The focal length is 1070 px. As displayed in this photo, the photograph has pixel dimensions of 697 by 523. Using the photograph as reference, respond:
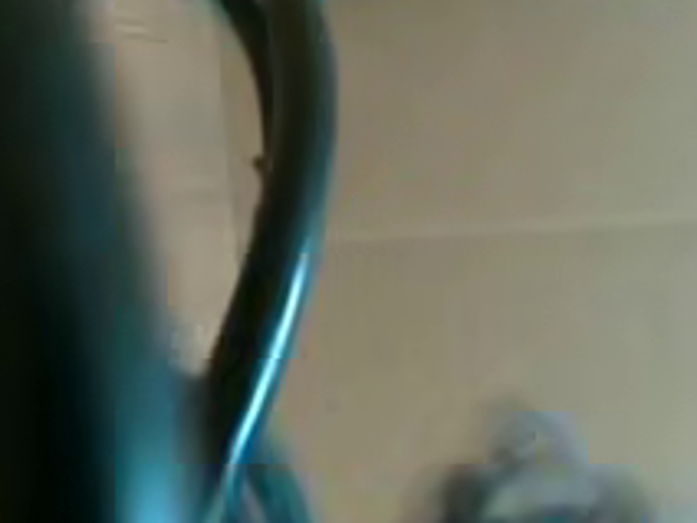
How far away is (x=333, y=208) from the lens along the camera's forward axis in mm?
929

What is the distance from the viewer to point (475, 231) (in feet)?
2.948

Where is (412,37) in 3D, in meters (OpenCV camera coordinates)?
(0.049, -0.183, 0.897)

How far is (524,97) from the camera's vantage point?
87.9cm

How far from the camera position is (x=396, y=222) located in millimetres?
916

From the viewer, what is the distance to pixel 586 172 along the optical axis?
34.28 inches

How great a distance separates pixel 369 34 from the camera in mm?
908

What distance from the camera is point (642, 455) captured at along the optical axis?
879 millimetres

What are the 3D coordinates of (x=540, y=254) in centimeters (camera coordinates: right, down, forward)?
(14.4, -0.6, 88.7)

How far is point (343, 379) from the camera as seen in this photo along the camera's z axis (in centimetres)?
94.1

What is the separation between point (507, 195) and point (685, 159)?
12.8 centimetres

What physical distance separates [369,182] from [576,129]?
0.545 ft

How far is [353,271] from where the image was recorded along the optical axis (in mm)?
929

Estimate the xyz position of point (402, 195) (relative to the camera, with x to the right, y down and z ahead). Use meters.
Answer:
(0.041, -0.055, 0.912)
